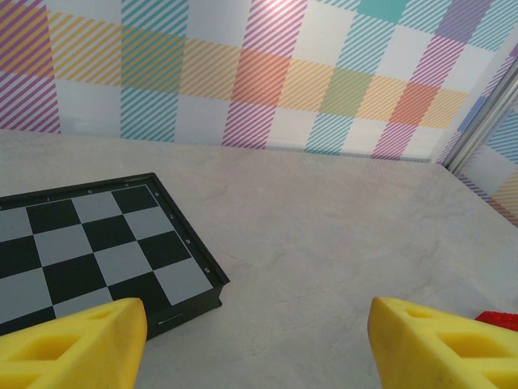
how far left-right is the chessboard at pixel <89, 250> relative to the hand Left 0.15 m.
Teleop check — nudging the hand 0.1 m forward, would it still be short of the chessboard at pixel <89, 250>? Yes.
